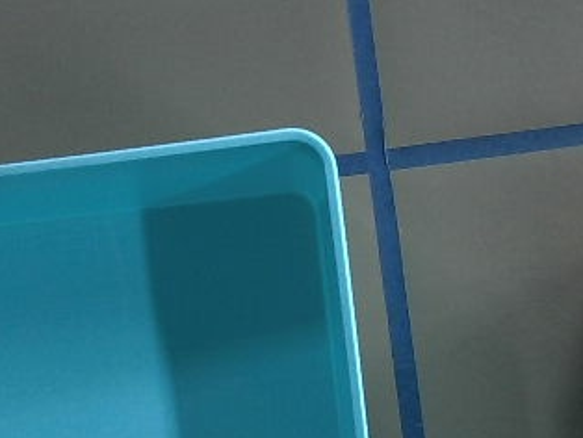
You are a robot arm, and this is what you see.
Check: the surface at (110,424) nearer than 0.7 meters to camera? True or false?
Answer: true
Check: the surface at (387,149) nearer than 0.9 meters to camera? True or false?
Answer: true
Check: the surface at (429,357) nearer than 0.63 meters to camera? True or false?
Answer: true
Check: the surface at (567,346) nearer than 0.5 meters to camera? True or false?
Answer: true
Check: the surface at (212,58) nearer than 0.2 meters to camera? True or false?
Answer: false
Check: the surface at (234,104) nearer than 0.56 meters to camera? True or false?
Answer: true
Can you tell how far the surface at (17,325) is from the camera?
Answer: The camera is 0.395 meters from the surface at (17,325).
